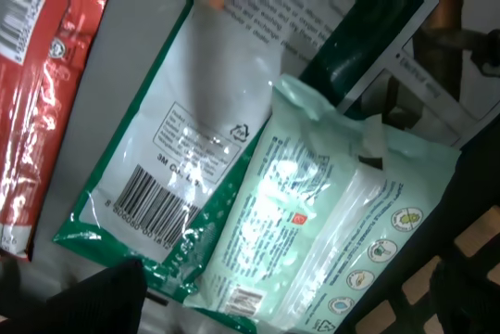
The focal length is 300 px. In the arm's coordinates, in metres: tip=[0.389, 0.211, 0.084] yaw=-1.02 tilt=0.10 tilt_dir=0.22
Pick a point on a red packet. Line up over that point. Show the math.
Red packet: at (33, 102)
Spot straight below the gripper: (281, 224)
Gap right in the picture ≈ -0.106 m
Gap up in the picture ≈ 0.046 m
Picture right, in the arm's axes = (cos(yaw), sin(yaw)) = (cos(-1.02), sin(-1.02)) = (0.523, -0.852)
Picture up, in the arm's axes = (-sin(yaw), cos(yaw)) = (0.852, 0.523)
Move = gap right × picture right + gap up × picture up = -0.106 × (0.523, -0.852) + 0.046 × (0.852, 0.523) = (-0.016, 0.114) m
Target = tip + move = (0.389, 0.211) + (-0.016, 0.114) = (0.373, 0.325) m
Distance to move = √((-0.016)² + 0.114²) = 0.115 m
Already lined up (within 0.02 m)? 0.115 ≥ 0.02, so no
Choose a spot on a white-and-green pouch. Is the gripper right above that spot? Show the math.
White-and-green pouch: at (172, 139)
Spot straight below the gripper: (281, 224)
Gap right in the picture ≈ -0.049 m
Gap up in the picture ≈ 0.030 m
Picture right, in the arm's axes = (cos(yaw), sin(yaw)) = (cos(-1.02), sin(-1.02)) = (0.523, -0.852)
Picture up, in the arm's axes = (-sin(yaw), cos(yaw)) = (0.852, 0.523)
Move = gap right × picture right + gap up × picture up = -0.049 × (0.523, -0.852) + 0.030 × (0.852, 0.523) = (0.000, 0.057) m
Target = tip + move = (0.389, 0.211) + (0.000, 0.057) = (0.389, 0.268) m
Distance to move = √(0.000² + 0.057²) = 0.057 m
Lined up (within 0.02 m)? 0.057 ≥ 0.02, so no
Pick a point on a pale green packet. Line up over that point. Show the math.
Pale green packet: at (330, 204)
Spot straight below the gripper: (281, 224)
Gap right in the picture ≈ 0.018 m
Gap up in the picture ≈ 0.011 m
Picture right, in the arm's axes = (cos(yaw), sin(yaw)) = (cos(-1.02), sin(-1.02)) = (0.523, -0.852)
Picture up, in the arm's axes = (-sin(yaw), cos(yaw)) = (0.852, 0.523)
Move = gap right × picture right + gap up × picture up = 0.018 × (0.523, -0.852) + 0.011 × (0.852, 0.523) = (0.019, -0.010) m
Target = tip + move = (0.389, 0.211) + (0.019, -0.010) = (0.408, 0.201) m
Distance to move = √(0.019² + (-0.010)²) = 0.021 m
Already lined up (within 0.02 m)? 0.021 ≥ 0.02, so no
